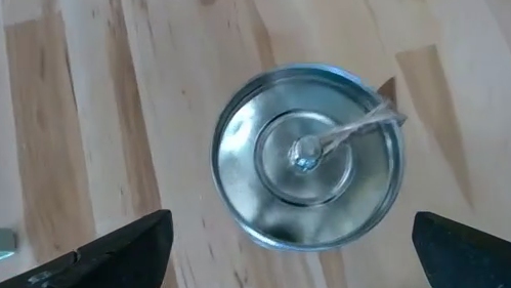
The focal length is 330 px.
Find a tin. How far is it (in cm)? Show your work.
Pixel: (304, 211)
Opposite edges: (307, 64), (307, 250)
Apparent span = 250 - 64 = 186 px
Physical span ~ 7.7 cm
Depth = focal length * physical span / apparent span = 330 * 7.7 / 186 = 13.7 cm
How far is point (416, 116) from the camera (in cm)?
23.1
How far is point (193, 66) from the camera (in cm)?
24.1
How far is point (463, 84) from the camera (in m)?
0.236
